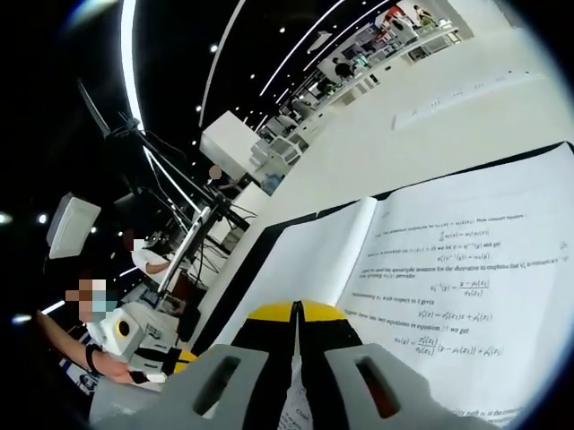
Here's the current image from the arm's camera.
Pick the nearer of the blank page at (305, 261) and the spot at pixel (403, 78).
blank page at (305, 261)

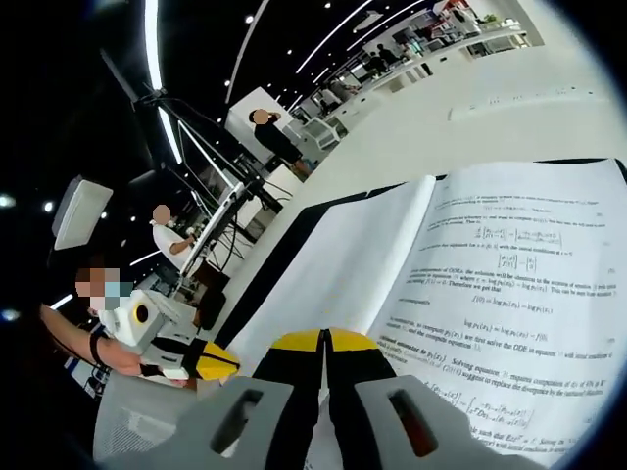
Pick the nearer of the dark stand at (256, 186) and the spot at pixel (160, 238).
dark stand at (256, 186)

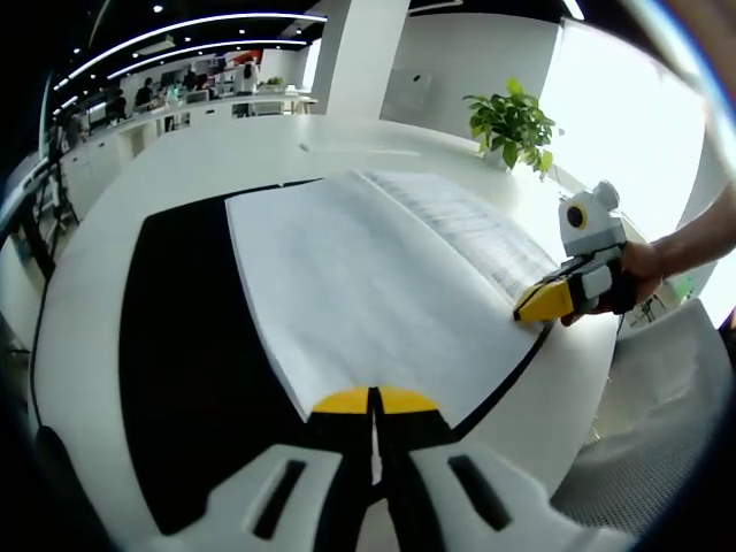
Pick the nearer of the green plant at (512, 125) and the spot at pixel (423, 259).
spot at pixel (423, 259)

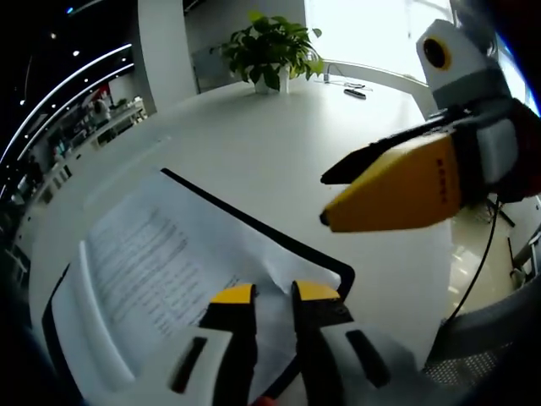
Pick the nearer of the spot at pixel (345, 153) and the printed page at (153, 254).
printed page at (153, 254)

